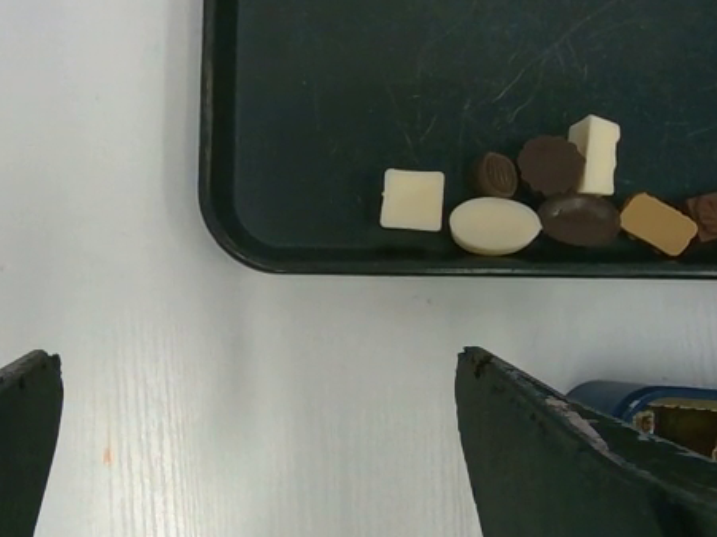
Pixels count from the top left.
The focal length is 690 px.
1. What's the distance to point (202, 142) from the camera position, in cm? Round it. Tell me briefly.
Maybe 31 centimeters.
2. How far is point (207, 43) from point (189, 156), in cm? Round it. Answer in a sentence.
I get 5 centimeters.
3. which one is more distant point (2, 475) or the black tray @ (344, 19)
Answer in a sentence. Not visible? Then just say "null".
It's the black tray @ (344, 19).
